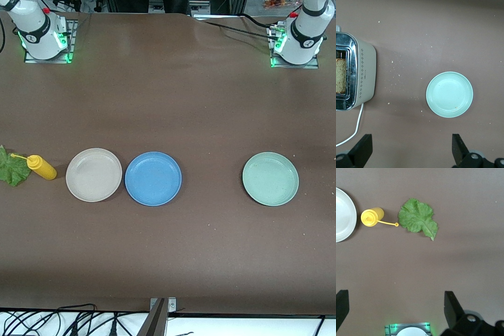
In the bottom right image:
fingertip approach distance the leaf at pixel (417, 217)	42.6 cm
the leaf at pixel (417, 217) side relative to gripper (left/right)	Right
